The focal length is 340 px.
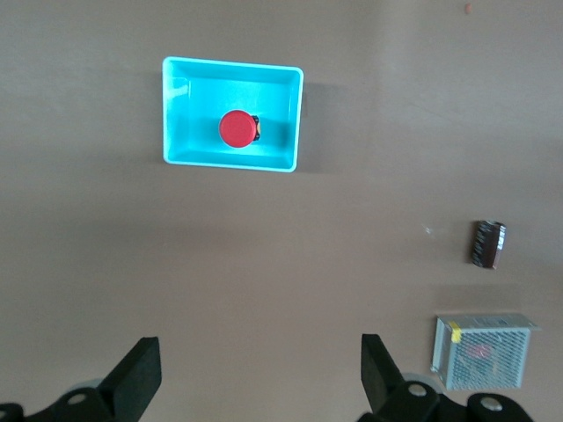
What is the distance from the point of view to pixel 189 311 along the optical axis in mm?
490

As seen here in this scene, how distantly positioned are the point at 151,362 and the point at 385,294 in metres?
0.406

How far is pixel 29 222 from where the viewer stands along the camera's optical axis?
45.2 cm

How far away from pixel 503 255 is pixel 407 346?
192mm

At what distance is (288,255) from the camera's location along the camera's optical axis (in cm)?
47.2

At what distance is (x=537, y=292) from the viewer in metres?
0.496

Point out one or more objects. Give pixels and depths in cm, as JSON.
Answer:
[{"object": "red button", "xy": [238, 129], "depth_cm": 35.3}, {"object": "cyan bin", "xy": [189, 88], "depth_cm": 41.5}]

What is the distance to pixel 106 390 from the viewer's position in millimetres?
113

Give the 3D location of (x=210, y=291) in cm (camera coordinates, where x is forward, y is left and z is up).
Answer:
(48.3, 10.4, -10.9)

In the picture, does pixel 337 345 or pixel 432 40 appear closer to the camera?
pixel 432 40

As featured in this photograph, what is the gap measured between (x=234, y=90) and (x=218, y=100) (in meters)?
0.023

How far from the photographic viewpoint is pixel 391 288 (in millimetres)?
489

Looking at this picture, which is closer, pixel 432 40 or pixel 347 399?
pixel 432 40

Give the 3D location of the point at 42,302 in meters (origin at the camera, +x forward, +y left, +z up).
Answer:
(0.481, 0.344, -0.126)

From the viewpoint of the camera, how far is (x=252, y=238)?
0.465m

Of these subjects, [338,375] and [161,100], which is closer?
[161,100]

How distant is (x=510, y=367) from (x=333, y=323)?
261 mm

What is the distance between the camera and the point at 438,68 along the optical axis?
0.417 m
